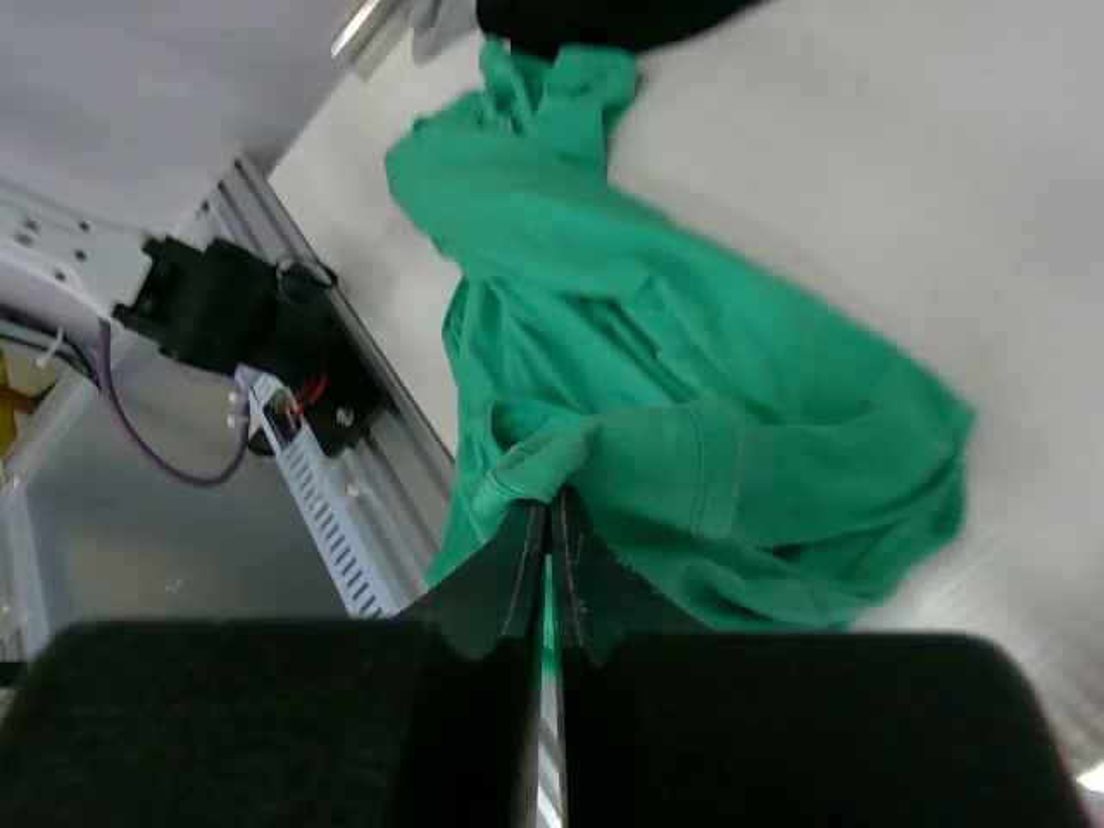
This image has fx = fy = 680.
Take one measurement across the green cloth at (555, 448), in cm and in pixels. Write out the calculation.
Actual size: about 26.0 cm
Edge pixels: (432, 568), (748, 262)
Size in the image = sqrt((748 - 432)^2 + (568 - 262)^2) = 440 px
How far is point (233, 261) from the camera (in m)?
0.44
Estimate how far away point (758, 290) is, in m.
0.35
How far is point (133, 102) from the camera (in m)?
0.62
